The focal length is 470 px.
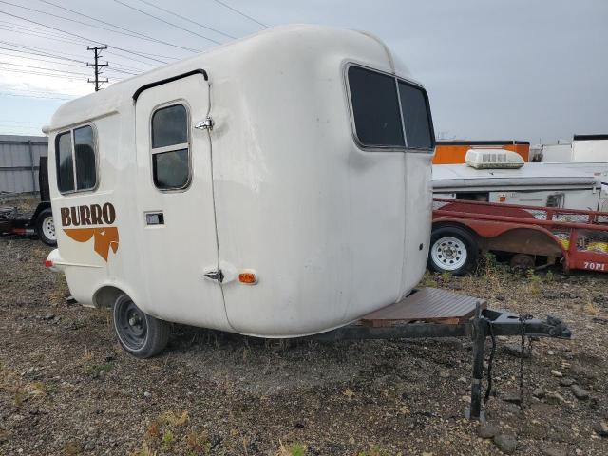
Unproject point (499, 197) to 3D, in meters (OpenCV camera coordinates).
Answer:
(3.75, -0.59, 9.02)

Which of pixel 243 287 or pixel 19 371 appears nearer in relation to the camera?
pixel 243 287

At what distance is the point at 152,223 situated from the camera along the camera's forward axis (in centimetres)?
383

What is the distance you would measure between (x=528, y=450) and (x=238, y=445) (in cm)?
193

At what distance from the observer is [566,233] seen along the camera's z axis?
708 cm

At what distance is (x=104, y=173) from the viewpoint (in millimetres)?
4258

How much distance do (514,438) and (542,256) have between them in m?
5.29

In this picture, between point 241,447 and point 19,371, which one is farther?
point 19,371

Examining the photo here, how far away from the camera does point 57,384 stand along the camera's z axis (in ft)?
13.6

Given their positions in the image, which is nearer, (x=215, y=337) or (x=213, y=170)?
(x=213, y=170)

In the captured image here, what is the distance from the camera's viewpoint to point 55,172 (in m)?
4.88

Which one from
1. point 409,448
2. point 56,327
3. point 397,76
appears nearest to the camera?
point 409,448

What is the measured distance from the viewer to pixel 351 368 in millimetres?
4223

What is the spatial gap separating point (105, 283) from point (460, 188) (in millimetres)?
6749

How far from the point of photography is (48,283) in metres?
7.61

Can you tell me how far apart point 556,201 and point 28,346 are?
8988 mm

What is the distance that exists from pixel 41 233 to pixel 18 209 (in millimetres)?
1917

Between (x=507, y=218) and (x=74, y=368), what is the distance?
6115 mm

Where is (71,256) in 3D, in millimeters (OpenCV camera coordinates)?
(-2393, 289, 4844)

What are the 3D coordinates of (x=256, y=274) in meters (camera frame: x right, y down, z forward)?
(-0.32, 0.31, 3.19)

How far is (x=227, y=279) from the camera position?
3338 mm

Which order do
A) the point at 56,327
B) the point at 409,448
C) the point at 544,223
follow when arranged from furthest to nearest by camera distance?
the point at 544,223, the point at 56,327, the point at 409,448

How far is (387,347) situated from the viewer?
15.2 ft
